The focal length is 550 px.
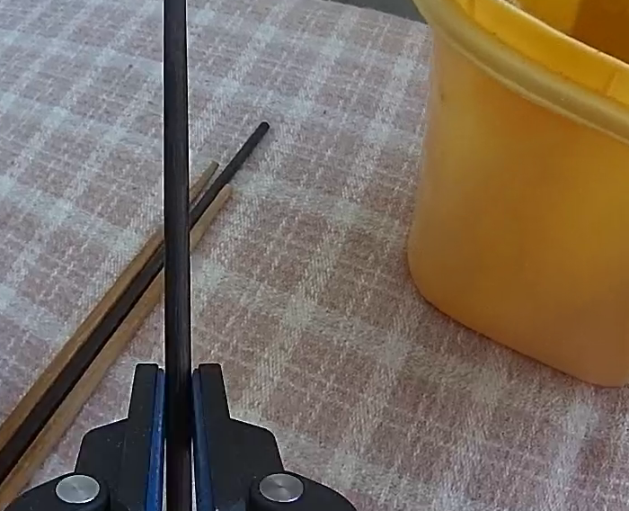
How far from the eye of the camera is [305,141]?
24.8cm

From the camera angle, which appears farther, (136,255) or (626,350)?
(136,255)

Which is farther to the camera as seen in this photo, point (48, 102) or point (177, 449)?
point (48, 102)

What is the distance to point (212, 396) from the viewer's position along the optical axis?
0.338ft

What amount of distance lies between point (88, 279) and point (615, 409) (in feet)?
0.727

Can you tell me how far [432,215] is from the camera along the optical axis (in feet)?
0.559

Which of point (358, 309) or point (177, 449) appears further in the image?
point (358, 309)

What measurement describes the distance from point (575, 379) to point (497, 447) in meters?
0.043

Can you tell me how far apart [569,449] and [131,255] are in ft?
0.631

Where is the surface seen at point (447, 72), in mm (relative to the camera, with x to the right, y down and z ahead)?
(31, -40, 118)

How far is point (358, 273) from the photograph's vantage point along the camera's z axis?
0.716ft

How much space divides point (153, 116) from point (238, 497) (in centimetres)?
21.7

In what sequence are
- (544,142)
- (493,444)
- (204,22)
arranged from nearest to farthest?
(544,142), (493,444), (204,22)

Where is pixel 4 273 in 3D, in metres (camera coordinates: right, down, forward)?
(-0.134, 0.009, 0.214)

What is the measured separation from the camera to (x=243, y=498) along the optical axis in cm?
7.9

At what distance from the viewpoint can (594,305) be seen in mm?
146

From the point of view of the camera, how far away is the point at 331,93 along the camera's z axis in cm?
26.3

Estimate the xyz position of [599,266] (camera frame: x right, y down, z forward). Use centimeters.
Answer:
(7.5, 0.3, 13.0)

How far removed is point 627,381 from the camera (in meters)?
0.185

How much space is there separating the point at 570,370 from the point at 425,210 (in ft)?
0.280

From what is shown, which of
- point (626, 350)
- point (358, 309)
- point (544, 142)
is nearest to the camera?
point (544, 142)

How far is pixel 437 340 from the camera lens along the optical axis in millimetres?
206

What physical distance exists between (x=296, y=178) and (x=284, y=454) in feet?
0.379
